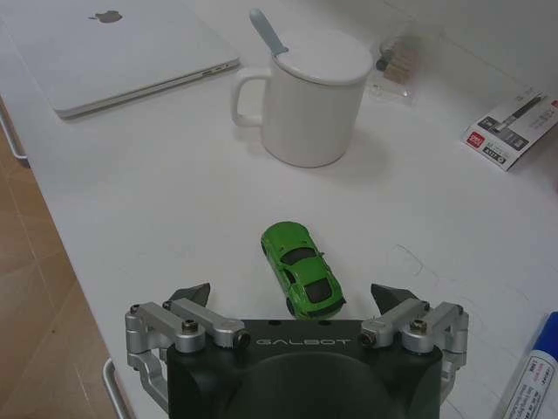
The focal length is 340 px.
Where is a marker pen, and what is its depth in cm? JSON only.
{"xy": [534, 374], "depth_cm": 22.7}
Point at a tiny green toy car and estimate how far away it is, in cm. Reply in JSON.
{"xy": [300, 279], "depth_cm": 23.5}
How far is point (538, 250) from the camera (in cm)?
30.3
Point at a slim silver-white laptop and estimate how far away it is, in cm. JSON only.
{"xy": [113, 44], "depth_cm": 40.2}
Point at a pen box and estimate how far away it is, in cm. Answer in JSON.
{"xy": [510, 132], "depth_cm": 36.2}
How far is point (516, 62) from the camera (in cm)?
46.4
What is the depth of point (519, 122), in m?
0.374
